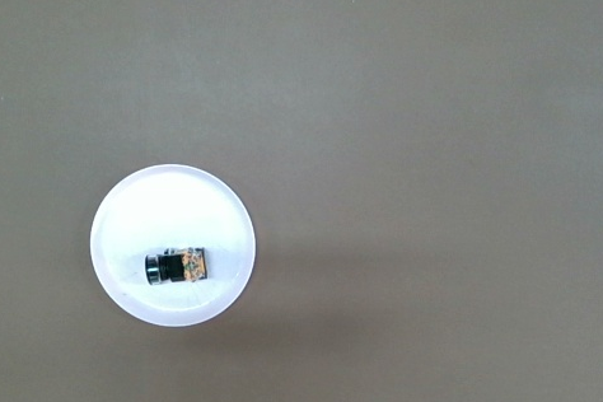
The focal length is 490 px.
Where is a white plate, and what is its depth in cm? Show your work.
Position in the image: (166, 206)
Opposite edges: (90, 244), (255, 244)
Span in pixels = 255 - 90 = 165 px
Physical span ≈ 18.5 cm
Depth = focal length * physical span / span in pixels = 490 * 18.5 / 165 = 54.9 cm
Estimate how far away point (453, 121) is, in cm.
55.9
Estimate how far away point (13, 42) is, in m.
0.53
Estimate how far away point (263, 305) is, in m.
0.59
